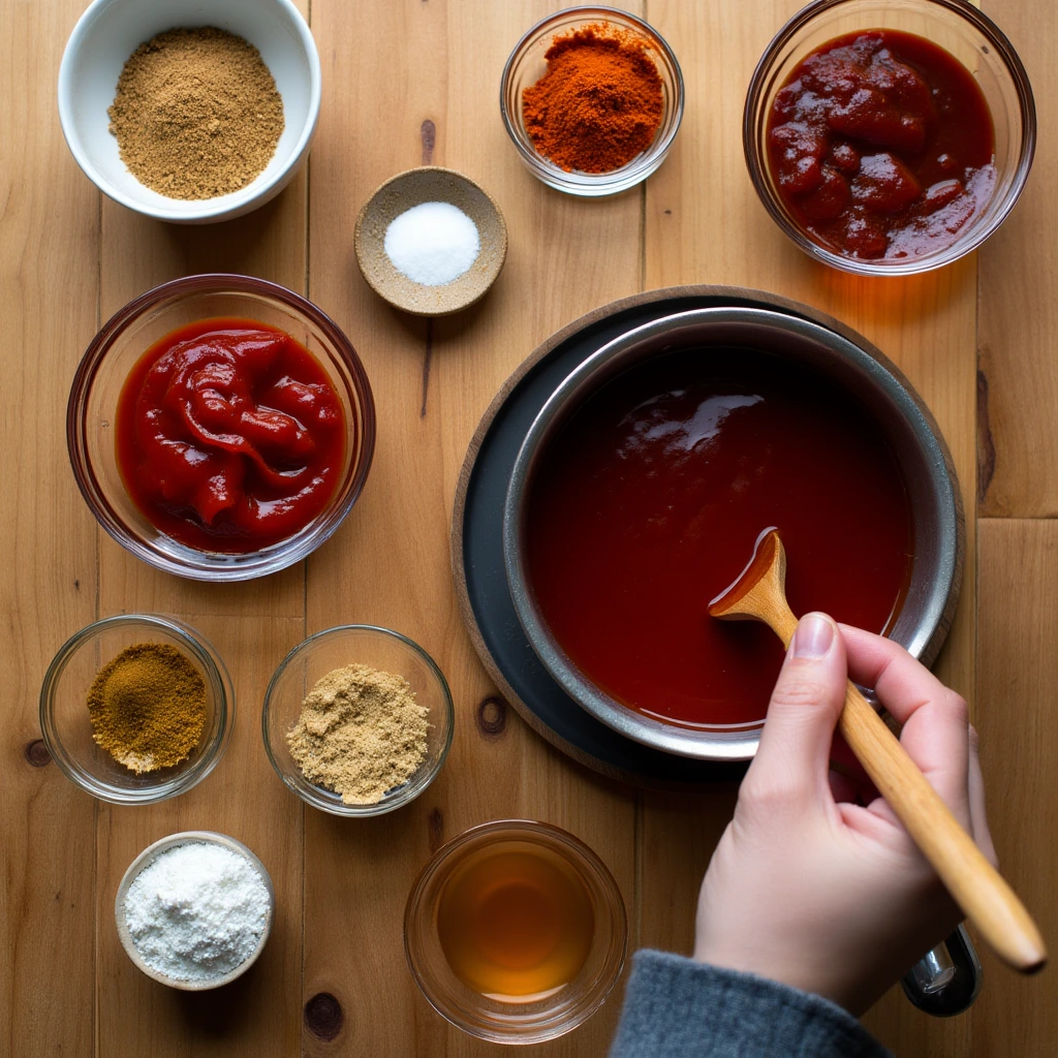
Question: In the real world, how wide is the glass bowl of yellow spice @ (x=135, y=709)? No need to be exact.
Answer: 7 cm

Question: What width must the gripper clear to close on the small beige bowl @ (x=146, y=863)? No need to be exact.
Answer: 6 cm

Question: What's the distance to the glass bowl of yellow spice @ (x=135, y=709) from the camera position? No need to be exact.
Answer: 60 cm

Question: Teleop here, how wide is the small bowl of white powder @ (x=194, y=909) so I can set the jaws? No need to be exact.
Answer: 6 cm

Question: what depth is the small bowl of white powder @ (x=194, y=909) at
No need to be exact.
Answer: 58 cm

